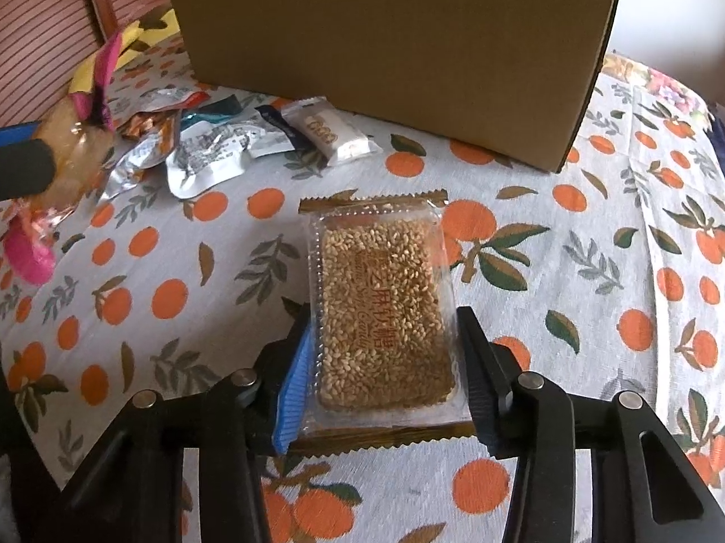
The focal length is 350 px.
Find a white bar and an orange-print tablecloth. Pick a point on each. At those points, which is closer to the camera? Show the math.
White bar: pixel (333, 135), depth ≈ 17.9 cm
Orange-print tablecloth: pixel (592, 256), depth ≈ 14.6 cm
Depths: 14.6 < 17.9
Answer: orange-print tablecloth
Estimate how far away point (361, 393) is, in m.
0.092
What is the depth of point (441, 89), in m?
0.174
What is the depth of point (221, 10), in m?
0.189
